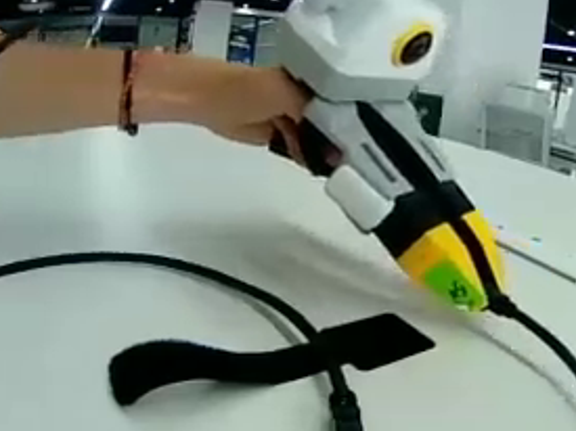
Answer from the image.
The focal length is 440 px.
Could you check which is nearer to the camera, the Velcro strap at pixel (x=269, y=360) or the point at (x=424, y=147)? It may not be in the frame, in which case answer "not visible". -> Velcro strap at pixel (x=269, y=360)
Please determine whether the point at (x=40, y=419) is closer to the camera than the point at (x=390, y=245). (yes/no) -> Yes
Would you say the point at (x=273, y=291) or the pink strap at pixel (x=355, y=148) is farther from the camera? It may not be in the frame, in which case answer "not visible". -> not visible
